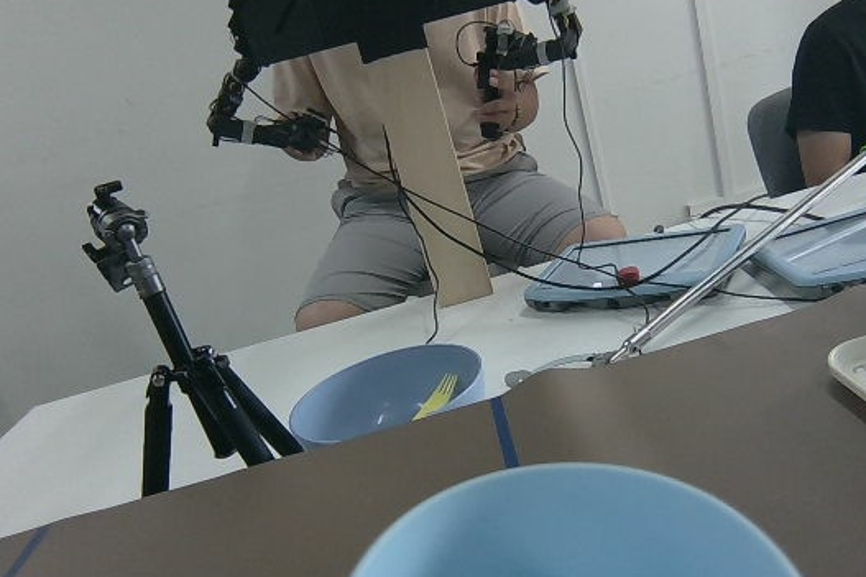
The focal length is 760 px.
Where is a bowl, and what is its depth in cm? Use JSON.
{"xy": [375, 393], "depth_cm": 82.1}
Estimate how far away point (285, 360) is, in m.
1.195
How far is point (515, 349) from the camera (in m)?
1.005
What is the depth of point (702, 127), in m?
2.553
